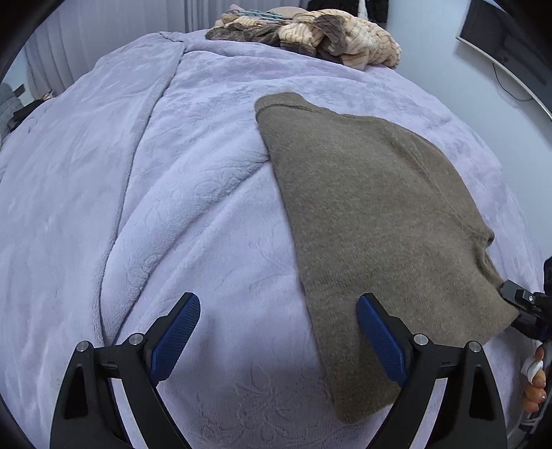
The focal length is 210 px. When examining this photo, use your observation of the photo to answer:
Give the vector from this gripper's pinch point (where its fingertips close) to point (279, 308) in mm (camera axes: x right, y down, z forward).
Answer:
(2, 16, 14)

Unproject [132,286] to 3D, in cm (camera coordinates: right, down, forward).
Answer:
(-11.6, 4.1, 13.8)

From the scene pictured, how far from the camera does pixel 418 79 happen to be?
0.880 m

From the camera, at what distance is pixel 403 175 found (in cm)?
16.6

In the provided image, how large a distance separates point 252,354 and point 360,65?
0.641 metres

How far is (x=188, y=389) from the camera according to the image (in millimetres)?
104

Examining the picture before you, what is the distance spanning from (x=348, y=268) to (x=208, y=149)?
18.2cm

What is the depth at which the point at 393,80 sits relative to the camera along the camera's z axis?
392 millimetres

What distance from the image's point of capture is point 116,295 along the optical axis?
12.9 centimetres

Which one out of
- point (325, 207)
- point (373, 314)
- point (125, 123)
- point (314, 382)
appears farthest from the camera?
point (125, 123)

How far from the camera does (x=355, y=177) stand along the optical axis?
15.4 centimetres

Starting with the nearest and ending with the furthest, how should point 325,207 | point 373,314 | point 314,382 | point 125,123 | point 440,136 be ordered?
point 373,314, point 314,382, point 325,207, point 125,123, point 440,136

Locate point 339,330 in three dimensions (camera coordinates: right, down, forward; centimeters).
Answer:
(3.7, 5.8, 11.7)

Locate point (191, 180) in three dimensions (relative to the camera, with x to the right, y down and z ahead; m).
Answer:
(-0.081, -0.051, 0.183)

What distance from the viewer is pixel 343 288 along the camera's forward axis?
127mm

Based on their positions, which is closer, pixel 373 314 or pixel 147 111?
pixel 373 314

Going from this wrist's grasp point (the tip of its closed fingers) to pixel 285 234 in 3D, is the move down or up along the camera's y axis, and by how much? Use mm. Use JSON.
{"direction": "up", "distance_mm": 36}

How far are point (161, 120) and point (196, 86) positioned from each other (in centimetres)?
13.1

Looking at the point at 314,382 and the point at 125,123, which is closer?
the point at 314,382

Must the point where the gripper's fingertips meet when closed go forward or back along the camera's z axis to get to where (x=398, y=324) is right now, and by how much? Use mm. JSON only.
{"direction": "back", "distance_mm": 51}

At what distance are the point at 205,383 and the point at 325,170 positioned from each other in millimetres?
177

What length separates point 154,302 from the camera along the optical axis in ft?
0.450

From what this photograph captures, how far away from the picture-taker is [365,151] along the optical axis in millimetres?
173

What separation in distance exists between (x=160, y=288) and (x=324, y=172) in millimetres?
157

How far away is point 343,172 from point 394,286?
93 mm

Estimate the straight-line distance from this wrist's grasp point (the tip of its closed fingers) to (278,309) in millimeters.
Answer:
22

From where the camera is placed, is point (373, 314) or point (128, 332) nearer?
point (373, 314)
